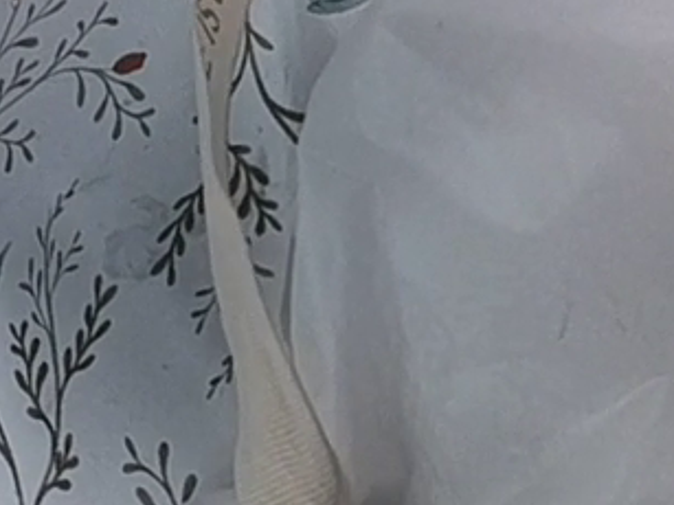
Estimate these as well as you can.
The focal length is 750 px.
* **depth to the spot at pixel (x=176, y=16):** 21.0 centimeters
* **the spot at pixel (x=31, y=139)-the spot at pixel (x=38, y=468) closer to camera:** the spot at pixel (x=38, y=468)
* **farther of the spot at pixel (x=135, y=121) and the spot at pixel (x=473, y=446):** the spot at pixel (x=135, y=121)
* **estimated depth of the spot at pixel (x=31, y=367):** 18.5 centimeters
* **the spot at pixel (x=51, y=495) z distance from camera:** 17.0 centimeters
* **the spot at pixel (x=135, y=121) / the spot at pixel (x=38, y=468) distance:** 9.6 centimeters
